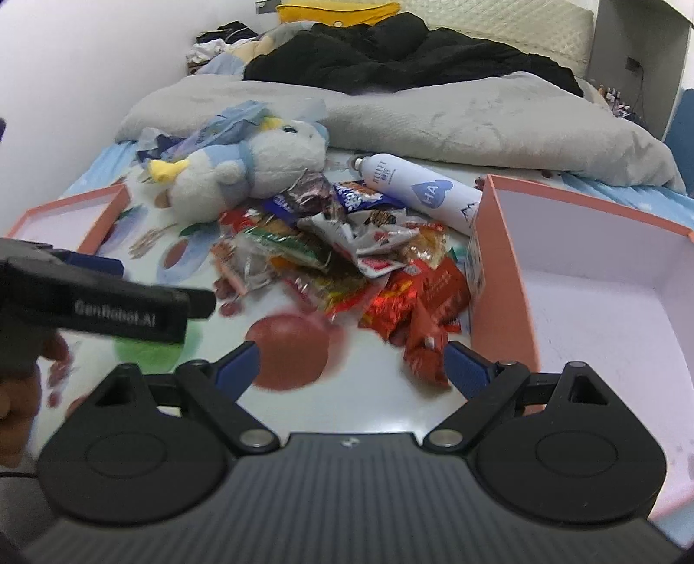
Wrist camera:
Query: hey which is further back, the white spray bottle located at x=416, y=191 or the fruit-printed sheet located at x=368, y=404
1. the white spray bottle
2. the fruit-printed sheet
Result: 1
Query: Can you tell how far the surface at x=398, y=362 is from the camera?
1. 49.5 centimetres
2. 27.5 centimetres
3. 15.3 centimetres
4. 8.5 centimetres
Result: 2
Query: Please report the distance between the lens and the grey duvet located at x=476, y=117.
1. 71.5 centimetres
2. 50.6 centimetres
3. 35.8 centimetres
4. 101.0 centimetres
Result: 2
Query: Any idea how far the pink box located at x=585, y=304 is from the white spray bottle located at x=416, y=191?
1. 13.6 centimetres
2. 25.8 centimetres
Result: 2
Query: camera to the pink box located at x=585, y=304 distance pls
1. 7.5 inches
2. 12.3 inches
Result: 2
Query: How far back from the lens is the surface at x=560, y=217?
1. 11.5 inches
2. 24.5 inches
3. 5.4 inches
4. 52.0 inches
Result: 1
